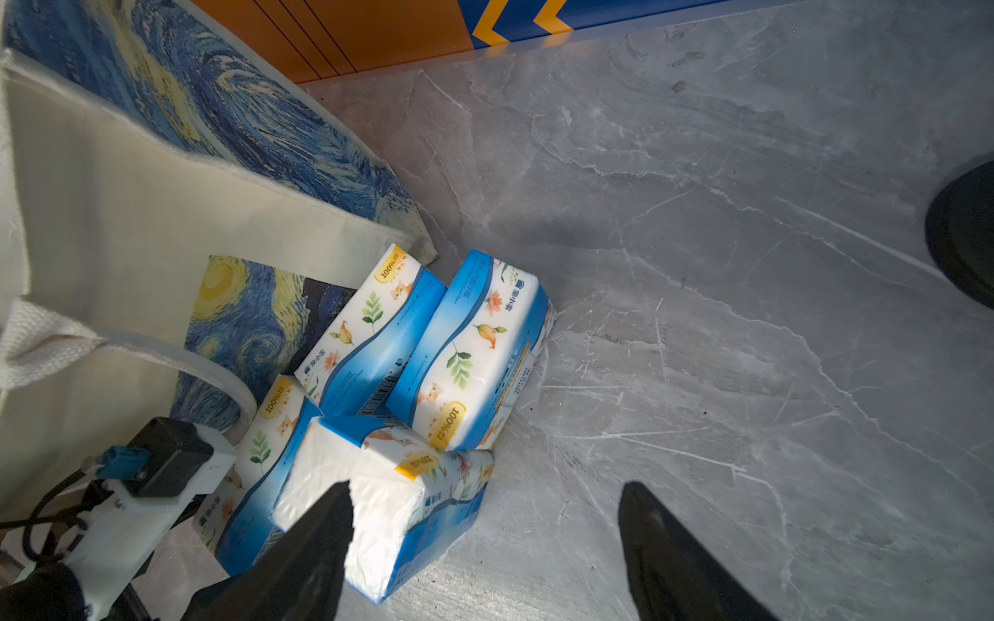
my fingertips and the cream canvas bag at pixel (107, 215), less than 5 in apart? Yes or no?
No

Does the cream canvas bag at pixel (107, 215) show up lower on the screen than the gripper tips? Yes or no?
No

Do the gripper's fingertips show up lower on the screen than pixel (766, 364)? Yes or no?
Yes

